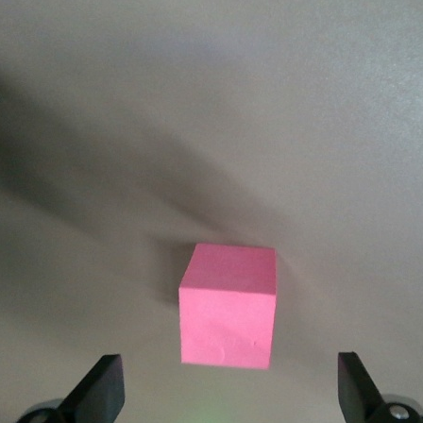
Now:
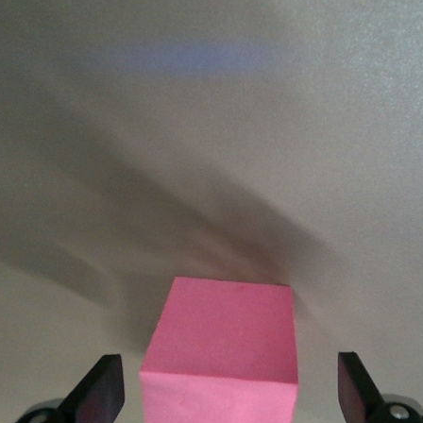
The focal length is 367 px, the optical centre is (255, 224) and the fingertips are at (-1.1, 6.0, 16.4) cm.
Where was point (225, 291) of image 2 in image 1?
[231, 251]
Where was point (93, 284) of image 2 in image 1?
[139, 249]
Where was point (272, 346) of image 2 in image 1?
[261, 277]
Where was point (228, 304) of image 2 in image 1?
[233, 257]
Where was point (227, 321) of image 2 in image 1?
[233, 265]
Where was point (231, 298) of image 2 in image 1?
[235, 254]
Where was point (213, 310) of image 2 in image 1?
[223, 260]
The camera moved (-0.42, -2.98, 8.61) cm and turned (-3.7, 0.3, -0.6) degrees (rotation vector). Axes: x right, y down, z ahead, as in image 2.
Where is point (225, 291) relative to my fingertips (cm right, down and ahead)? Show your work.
Match in image 1: (231, 251)
Lens distortion: small
Without the rotation = (231, 251) rotated by (3.7, -0.3, 0.6) degrees = (229, 227)
Parallax in y = 227 − 291 = -64 px
Pixels from centre = 227 − 224 = 3 px
Depth = (focal length × move down − pixels from centre × move ahead) ÷ parallax = (367 × (-2.98) − 3 × 8.61) ÷ (-64) = (-1093.66 − 25.83) ÷ (-64) = -1119.49 ÷ (-64) = 17.5 cm
Right of the camera = (x − centre x) × depth ÷ focal length = (225 − 255) × 17.5 ÷ 367 = -1.4 cm
Down from the camera = (y − centre y) × depth ÷ focal length = (291 − 224) × 17.5 ÷ 367 = 3.2 cm
From the fingertips = (right, down, depth) − fingertips = (-1.4, 3.2, 17.5) − (-1.1, 6.0, 16.4) = (-0.3, -2.8, 1.1) cm
Between the fingers? no
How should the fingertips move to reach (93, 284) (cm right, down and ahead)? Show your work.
Match in image 1: (139, 249)
Lens distortion: small
Without the rotation = (139, 249) rotated by (3.7, -0.3, 0.6) degrees = (137, 224)
Parallax in y = 224 − 284 = -60 px
Pixels from centre = 224 − 224 = 0 px
Depth = (focal length × move down − pixels from centre × move ahead) ÷ parallax = (367 × (-2.98) − 0 × 8.61) ÷ (-60) = (-1093.66 − 0) ÷ (-60) = -1093.66 ÷ (-60) = 18.2 cm
Right of the camera = (x − centre x) × depth ÷ focal length = (93 − 255) × 18.2 ÷ 367 = -8.0 cm
Down from the camera = (y − centre y) × depth ÷ focal length = (284 − 224) × 18.2 ÷ 367 = 3.0 cm
From the fingertips = (right, down, depth) − fingertips = (-8.0, 3.0, 18.2) − (-1.1, 6.0, 16.4) = (-6.9, -3.0, 1.8) cm
Between the fingers? no
